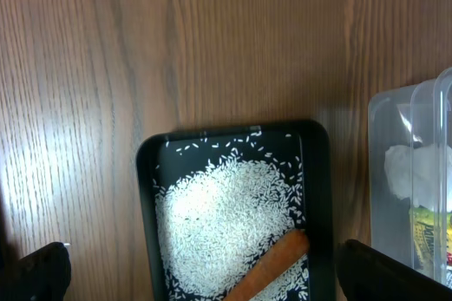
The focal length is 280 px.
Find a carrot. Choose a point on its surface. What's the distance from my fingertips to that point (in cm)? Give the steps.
Where the fingertips would meet: pixel (198, 256), depth ≈ 9.5 cm
Carrot: pixel (290, 247), depth ≈ 30.0 cm
Forward = object depth - fingertip depth = 30.0 - 9.5 = 20.5 cm
Right of the fingertips ≈ 9.6 cm
Down from the fingertips ≈ 6.3 cm
Straight-line distance = √(forward² + right² + down²) = √(20.5² + 9.6² + 6.3²) = 23.5 cm
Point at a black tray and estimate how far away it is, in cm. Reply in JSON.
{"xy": [307, 142], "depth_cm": 30.4}
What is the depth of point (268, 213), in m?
0.32
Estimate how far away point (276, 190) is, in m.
0.32
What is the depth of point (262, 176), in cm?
31.1
